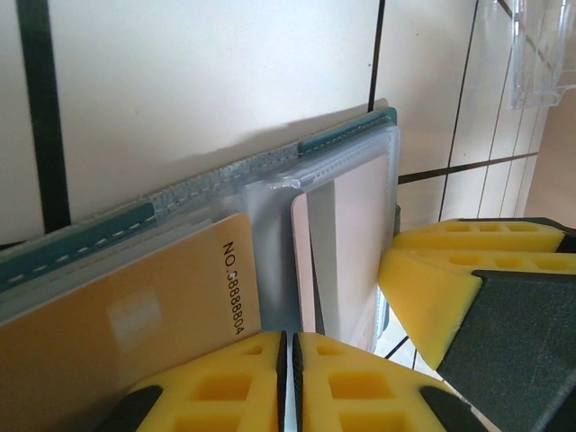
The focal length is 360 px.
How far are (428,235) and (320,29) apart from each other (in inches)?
3.57

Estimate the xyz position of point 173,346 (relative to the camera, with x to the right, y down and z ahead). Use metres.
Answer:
(-0.023, 0.026, 0.071)

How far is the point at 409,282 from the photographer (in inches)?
4.91

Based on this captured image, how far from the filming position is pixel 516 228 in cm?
14.5

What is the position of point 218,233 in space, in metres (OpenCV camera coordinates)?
(-0.014, 0.003, 0.073)

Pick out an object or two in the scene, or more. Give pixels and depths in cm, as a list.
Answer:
- holder [346,137]: 11.4 cm
- yellow-orange credit card [135,316]: 6.3 cm

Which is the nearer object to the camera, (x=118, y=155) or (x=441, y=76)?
(x=118, y=155)

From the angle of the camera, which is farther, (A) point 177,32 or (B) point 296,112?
(B) point 296,112

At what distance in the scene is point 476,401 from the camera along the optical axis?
112mm

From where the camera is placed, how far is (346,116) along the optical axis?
115mm

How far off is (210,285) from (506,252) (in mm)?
103

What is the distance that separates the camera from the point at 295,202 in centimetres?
8.7

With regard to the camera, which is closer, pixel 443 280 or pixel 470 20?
pixel 443 280

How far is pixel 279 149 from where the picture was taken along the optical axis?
0.305 ft

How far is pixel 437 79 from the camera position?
16.6 cm

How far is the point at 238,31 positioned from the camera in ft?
0.252

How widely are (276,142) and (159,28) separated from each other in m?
0.039

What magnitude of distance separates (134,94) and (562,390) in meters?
0.133
